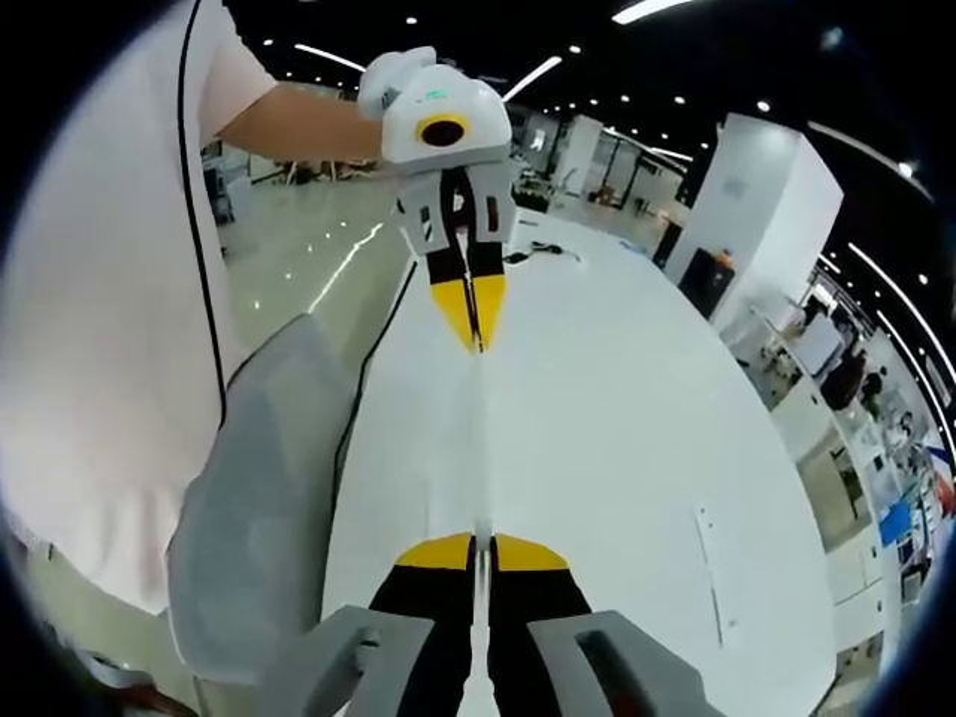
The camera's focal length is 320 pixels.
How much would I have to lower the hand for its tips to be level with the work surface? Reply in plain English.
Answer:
The tool tip's height over the work surface is 26.0 cm.
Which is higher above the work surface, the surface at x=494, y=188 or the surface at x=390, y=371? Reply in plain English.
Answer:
Of the surface at x=494, y=188 and the surface at x=390, y=371, the surface at x=494, y=188 is higher.
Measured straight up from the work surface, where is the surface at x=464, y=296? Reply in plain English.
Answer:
The surface at x=464, y=296 is 28.2 cm above the work surface.
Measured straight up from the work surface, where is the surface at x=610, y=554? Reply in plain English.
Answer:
Measured up from the work surface, the surface at x=610, y=554 is at 0.0 cm.
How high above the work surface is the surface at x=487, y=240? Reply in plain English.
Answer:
Measured up from the work surface, the surface at x=487, y=240 is at 31.6 cm.
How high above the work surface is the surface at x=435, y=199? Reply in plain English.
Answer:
The surface at x=435, y=199 is 33.7 cm above the work surface.
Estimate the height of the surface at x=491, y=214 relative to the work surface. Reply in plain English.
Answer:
Relative to the work surface, the height of the surface at x=491, y=214 is 33.3 cm.
